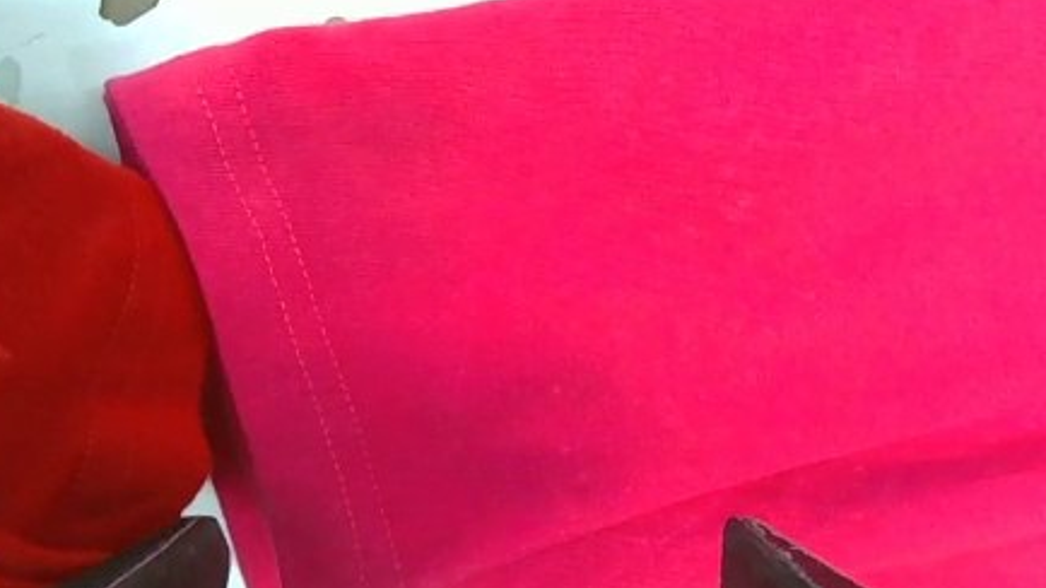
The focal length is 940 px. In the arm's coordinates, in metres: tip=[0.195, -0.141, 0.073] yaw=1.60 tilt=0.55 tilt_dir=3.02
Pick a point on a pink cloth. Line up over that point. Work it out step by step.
Pink cloth: at (868, 247)
Going straight down, the gripper lands at: (459, 453)
Offset right in the image ≈ 0.084 m
Offset up in the image ≈ 0.038 m
Image right, in the arm's axes = (cos(yaw), sin(yaw)) = (cos(1.60), sin(1.60)) = (-0.029, 1.000)
Image up, in the arm's axes = (-sin(yaw), cos(yaw)) = (-1.000, -0.029)
Move = offset right · image right + offset up · image up = 0.084 · (-0.029, 1.000) + 0.038 · (-1.000, -0.029) = (-0.040, 0.083) m
New position = tip + move = (0.195, -0.141) + (-0.040, 0.083) = (0.155, -0.058) m
Distance to move = √((-0.040)² + 0.083²) = 0.092 m
Lined up already (within 0.02 m)? 0.092 ≥ 0.02, so no
